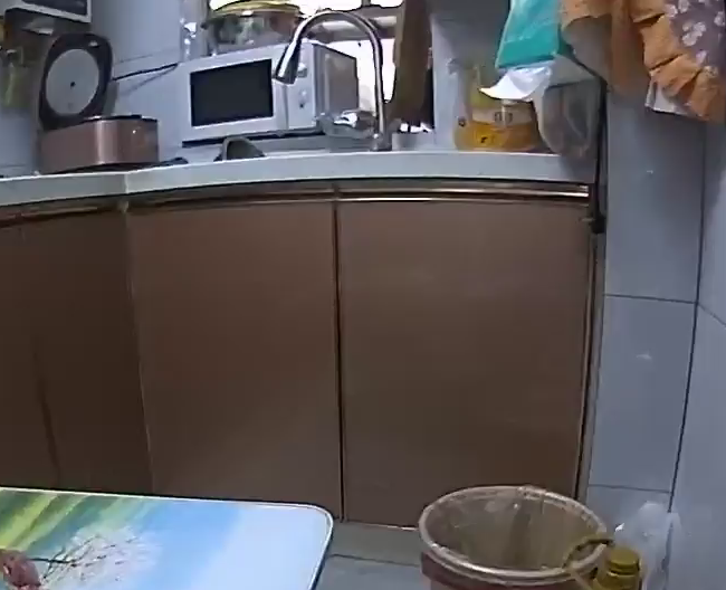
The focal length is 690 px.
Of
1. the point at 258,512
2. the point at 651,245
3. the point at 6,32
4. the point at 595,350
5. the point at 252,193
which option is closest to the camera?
the point at 258,512

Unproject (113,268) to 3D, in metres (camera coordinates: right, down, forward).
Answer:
(-0.496, -0.067, 1.326)

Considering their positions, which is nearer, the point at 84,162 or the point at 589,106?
the point at 589,106

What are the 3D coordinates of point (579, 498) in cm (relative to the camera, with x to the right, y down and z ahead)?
(40.1, 35.9, 118.1)

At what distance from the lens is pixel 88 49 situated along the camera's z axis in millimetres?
1783

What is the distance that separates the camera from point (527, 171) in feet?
3.715

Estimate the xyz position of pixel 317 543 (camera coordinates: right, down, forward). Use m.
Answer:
(-0.036, 0.199, 0.529)

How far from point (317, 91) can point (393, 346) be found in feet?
2.615

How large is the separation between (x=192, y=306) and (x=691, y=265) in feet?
3.020

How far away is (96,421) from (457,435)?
2.291 feet

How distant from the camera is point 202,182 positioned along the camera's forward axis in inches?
51.09

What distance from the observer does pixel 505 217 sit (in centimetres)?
116.3

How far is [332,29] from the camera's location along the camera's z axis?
1786mm

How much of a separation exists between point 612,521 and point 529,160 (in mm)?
605

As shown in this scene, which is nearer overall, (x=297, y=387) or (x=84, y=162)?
(x=297, y=387)

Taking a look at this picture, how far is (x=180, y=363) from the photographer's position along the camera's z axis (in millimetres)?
1377

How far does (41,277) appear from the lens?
3.668ft

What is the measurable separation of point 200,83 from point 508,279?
112.8 cm

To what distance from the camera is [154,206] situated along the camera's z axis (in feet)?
4.403

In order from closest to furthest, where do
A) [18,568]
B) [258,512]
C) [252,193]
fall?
[18,568] → [258,512] → [252,193]

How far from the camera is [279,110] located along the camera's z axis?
69.68 inches

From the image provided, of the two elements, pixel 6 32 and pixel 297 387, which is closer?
pixel 297 387

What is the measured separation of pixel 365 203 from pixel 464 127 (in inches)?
20.80
